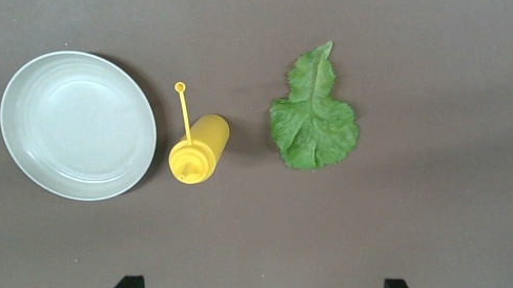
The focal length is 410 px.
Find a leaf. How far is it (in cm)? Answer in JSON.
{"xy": [314, 128], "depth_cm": 53.4}
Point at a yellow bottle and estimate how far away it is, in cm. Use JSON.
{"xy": [195, 155], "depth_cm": 40.3}
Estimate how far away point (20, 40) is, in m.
0.518
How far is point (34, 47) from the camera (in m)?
0.520
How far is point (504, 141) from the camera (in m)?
0.562
